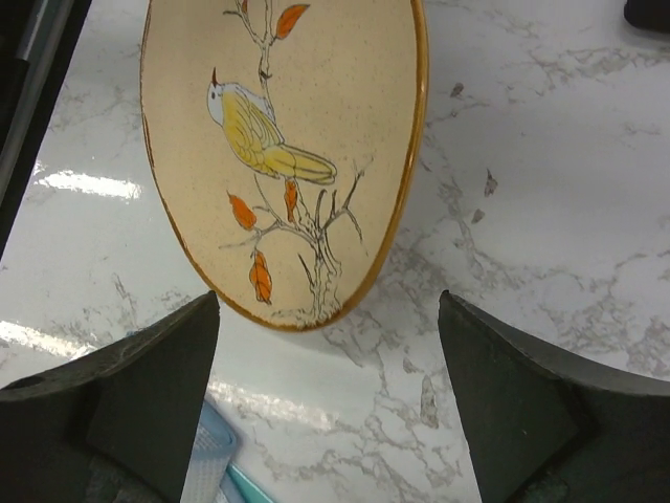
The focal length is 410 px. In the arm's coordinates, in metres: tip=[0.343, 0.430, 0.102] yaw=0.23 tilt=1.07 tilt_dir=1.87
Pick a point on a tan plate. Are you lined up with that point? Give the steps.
Tan plate: pixel (285, 107)
Spot straight below the gripper: (336, 313)
Error right in the image ≈ -0.021 m
Error up in the image ≈ 0.090 m
Image right, in the arm's axes = (cos(yaw), sin(yaw)) = (cos(0.23), sin(0.23)) = (0.974, 0.228)
Image up, in the arm's axes = (-sin(yaw), cos(yaw)) = (-0.228, 0.974)
Move = error right × image right + error up × image up = -0.021 × (0.974, 0.228) + 0.090 × (-0.228, 0.974) = (-0.041, 0.083) m
Goal = tip + move = (0.343, 0.430) + (-0.041, 0.083) = (0.302, 0.513) m
Length of the move = √((-0.041)² + 0.083²) = 0.093 m
Lined up (within 0.02 m)? 0.093 ≥ 0.02, so no
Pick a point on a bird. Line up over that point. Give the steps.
Bird: pixel (245, 115)
Spot straight below the gripper: (336, 313)
Error right in the image ≈ -0.044 m
Error up in the image ≈ 0.096 m
Image right, in the arm's axes = (cos(yaw), sin(yaw)) = (cos(0.23), sin(0.23)) = (0.974, 0.228)
Image up, in the arm's axes = (-sin(yaw), cos(yaw)) = (-0.228, 0.974)
Move = error right × image right + error up × image up = -0.044 × (0.974, 0.228) + 0.096 × (-0.228, 0.974) = (-0.065, 0.083) m
Goal = tip + move = (0.343, 0.430) + (-0.065, 0.083) = (0.278, 0.513) m
Length of the move = √((-0.065)² + 0.083²) = 0.105 m
Already lined up (within 0.02 m)? 0.105 ≥ 0.02, so no
